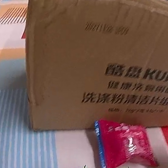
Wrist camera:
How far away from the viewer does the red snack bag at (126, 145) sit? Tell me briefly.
The depth of the red snack bag at (126, 145) is 0.175 m.
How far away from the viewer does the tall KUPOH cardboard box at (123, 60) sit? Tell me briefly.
The depth of the tall KUPOH cardboard box at (123, 60) is 0.152 m.
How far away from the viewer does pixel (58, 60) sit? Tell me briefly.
The depth of pixel (58, 60) is 0.145 m.
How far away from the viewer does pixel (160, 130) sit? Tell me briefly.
The depth of pixel (160, 130) is 0.232 m.
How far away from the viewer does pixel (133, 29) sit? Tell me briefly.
The depth of pixel (133, 29) is 0.134 m.
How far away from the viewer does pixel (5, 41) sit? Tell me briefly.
The depth of pixel (5, 41) is 0.372 m.
